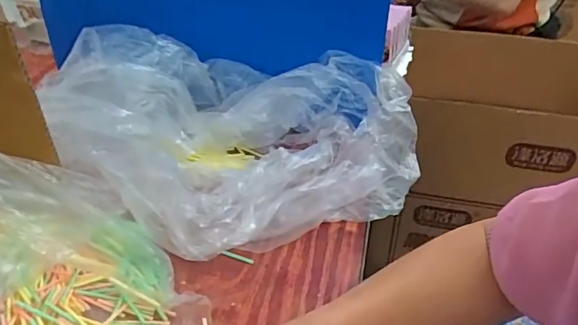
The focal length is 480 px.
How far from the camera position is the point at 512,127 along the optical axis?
2.764 feet

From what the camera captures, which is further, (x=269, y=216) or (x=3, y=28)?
(x=269, y=216)

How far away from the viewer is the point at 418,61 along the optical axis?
3.593ft

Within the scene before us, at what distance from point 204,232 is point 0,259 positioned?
0.651ft

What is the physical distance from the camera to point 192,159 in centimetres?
66.3

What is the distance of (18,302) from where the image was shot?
0.462 meters

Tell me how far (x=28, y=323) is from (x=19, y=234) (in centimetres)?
8.6

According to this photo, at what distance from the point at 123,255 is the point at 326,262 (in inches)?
9.13

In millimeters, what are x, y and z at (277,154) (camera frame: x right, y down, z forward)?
(-14, -10, 575)

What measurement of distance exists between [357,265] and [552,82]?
0.768 metres

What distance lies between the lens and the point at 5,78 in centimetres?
48.3

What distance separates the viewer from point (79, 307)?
1.583 ft

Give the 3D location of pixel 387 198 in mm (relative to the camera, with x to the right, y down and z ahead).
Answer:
(128, 46, 620)

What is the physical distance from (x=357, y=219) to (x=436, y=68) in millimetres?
617

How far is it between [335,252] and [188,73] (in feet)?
1.125

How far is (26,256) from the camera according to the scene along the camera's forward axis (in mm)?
480

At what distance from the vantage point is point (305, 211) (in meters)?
0.590

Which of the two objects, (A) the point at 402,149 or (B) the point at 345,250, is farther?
(A) the point at 402,149

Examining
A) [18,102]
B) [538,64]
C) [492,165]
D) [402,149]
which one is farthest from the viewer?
[538,64]

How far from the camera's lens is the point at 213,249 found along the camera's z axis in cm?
51.8

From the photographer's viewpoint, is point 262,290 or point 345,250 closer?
point 262,290

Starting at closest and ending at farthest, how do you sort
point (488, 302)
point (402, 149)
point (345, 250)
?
point (488, 302), point (345, 250), point (402, 149)

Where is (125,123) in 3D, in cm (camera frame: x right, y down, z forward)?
(-19.5, -4.6, 57.8)
